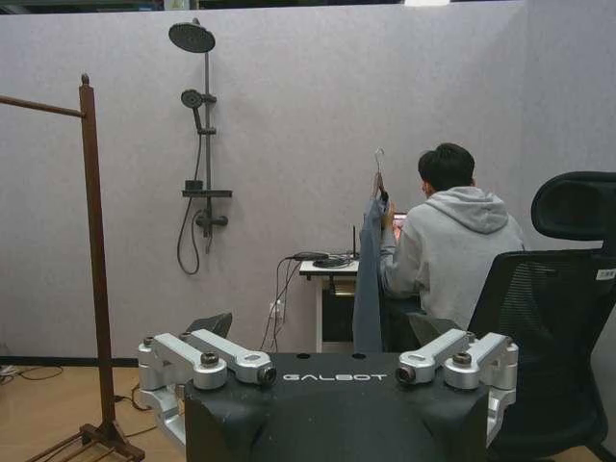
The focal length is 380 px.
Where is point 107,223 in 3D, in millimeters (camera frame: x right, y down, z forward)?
(-1236, -67, 2355)

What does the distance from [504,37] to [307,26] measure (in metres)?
1.133

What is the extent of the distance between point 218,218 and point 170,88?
2.739 ft

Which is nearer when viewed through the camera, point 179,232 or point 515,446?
point 515,446

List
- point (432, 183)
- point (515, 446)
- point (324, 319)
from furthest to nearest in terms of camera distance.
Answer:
1. point (324, 319)
2. point (432, 183)
3. point (515, 446)

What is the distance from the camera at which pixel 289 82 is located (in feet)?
7.328

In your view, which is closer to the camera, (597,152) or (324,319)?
(597,152)

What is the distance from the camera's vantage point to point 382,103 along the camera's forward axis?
2.217m

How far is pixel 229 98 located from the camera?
7.419 feet

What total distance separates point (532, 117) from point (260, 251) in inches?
67.94

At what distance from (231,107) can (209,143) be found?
0.260 meters

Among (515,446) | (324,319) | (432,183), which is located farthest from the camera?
(324,319)

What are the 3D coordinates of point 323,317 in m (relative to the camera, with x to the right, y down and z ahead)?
(0.108, 0.463, 2.120)

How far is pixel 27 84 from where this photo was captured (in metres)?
2.318

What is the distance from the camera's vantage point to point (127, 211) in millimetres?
2358

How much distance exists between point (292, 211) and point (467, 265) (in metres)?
1.287

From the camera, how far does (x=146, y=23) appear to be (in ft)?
7.363

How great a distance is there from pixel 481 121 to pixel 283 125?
1.162 m

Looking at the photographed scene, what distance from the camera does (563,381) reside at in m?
1.143

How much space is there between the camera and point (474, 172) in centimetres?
221.3

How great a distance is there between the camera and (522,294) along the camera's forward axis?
1023 mm

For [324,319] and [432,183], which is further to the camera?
[324,319]

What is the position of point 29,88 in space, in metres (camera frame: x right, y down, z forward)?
(-1.705, -0.909, 2.320)
